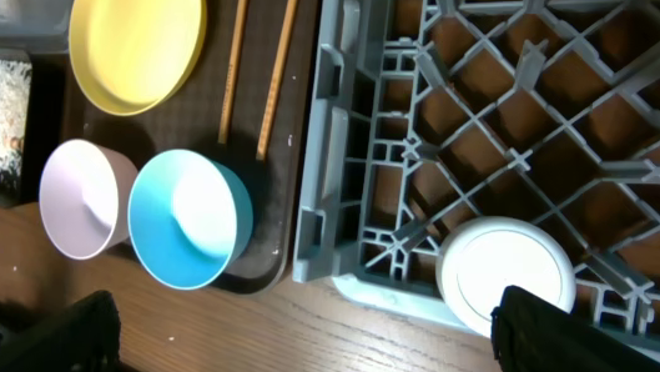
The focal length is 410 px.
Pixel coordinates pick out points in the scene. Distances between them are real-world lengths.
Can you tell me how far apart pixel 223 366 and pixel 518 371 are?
13.69 inches

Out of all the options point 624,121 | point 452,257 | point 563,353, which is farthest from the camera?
point 624,121

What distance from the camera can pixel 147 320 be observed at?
418mm

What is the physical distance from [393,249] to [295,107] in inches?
5.58

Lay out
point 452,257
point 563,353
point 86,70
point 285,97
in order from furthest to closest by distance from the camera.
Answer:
point 86,70
point 285,97
point 452,257
point 563,353

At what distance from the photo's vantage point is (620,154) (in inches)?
10.39

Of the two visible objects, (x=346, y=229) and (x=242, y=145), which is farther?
(x=242, y=145)

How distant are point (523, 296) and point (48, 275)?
21.94 inches

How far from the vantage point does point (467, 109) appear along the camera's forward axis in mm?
281

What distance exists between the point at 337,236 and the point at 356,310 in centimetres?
7.9

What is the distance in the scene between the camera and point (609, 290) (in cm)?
26.0

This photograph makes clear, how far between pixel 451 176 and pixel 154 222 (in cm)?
26.7

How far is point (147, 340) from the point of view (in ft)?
1.37

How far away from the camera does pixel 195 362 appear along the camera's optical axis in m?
0.40

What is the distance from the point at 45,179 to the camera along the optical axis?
0.40 meters

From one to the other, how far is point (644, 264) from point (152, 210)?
37.6cm

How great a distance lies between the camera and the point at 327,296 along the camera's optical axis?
1.118 feet

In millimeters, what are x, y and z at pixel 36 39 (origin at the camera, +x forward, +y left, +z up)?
(462, 359, 180)

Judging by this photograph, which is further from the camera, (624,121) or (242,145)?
(242,145)

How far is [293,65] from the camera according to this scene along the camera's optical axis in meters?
0.34

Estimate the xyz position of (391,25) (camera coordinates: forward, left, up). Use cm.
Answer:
(30.6, -4.6, 12.1)

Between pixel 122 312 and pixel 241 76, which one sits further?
pixel 122 312

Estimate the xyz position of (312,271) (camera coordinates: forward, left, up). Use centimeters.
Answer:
(24.8, 1.1, -5.2)
